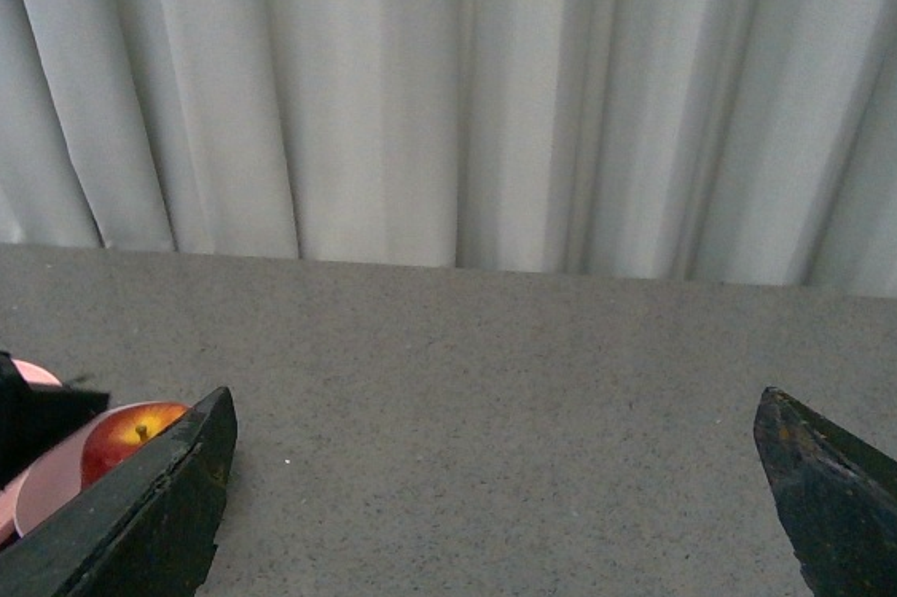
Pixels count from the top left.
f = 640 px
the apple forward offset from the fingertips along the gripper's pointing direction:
209mm
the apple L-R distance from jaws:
196mm to the left
